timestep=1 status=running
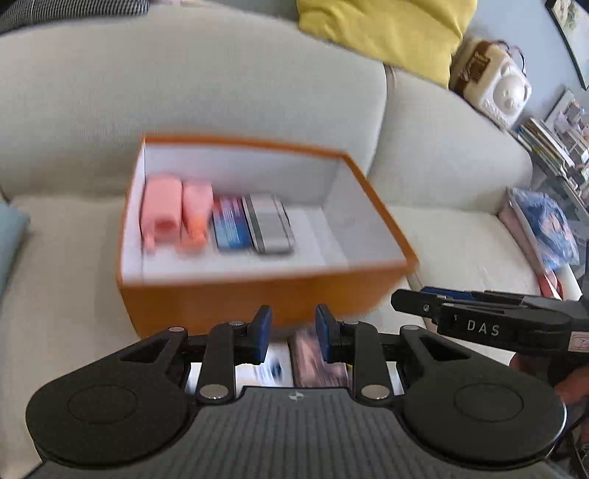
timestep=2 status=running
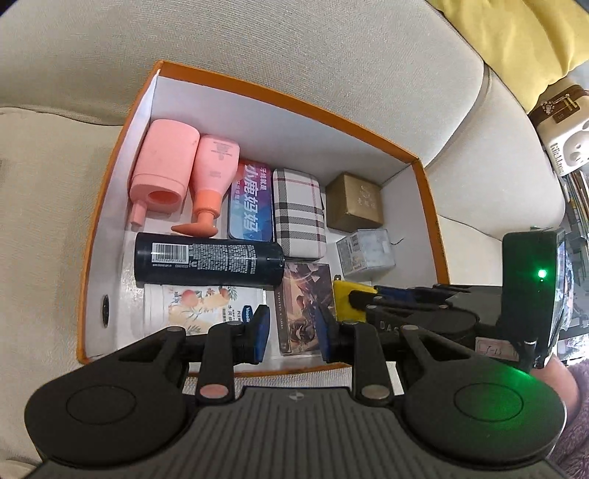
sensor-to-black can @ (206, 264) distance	22.2cm
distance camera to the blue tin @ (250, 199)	27.9cm
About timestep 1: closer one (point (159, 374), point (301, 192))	point (159, 374)
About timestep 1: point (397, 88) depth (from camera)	41.9cm
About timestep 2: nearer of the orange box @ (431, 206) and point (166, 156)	point (166, 156)
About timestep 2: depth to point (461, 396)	5.2cm
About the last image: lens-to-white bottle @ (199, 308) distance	21.5cm
